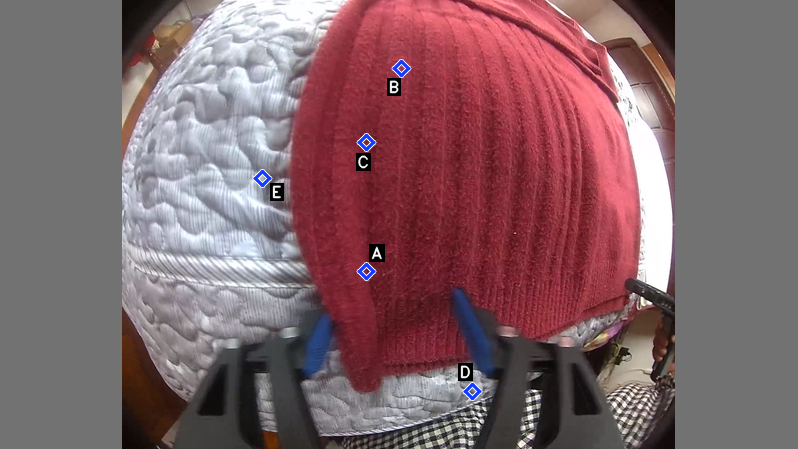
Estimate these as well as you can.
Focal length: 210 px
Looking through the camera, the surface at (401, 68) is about 91 mm away.
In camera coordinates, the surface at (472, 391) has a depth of 144 mm.
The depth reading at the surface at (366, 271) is 103 mm.
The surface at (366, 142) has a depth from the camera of 96 mm.
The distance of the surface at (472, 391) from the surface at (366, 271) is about 153 mm.
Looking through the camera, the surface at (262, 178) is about 101 mm away.
